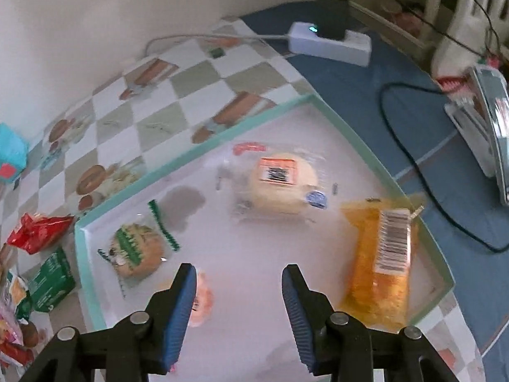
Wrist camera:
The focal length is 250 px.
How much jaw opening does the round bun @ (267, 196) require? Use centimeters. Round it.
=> about 5 cm
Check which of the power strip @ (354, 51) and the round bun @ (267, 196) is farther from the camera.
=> the power strip
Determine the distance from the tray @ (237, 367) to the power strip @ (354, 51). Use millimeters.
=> about 387 mm
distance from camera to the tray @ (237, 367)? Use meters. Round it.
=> about 0.18 m
